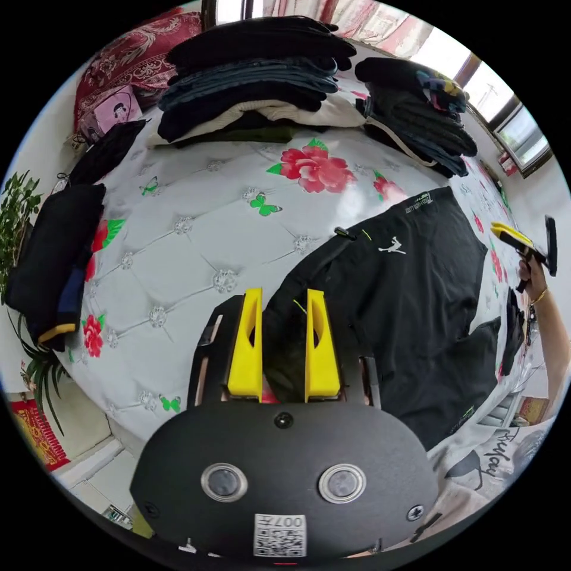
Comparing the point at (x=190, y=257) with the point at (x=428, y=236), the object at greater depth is the point at (x=428, y=236).
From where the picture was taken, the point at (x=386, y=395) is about 18 centimetres away.
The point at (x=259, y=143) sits 25 centimetres from the camera.
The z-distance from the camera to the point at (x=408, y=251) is 23 centimetres.
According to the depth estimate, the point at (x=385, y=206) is 25 centimetres from the camera.
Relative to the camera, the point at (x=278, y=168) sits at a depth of 24 centimetres.
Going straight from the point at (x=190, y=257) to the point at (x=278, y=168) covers 20 centimetres.
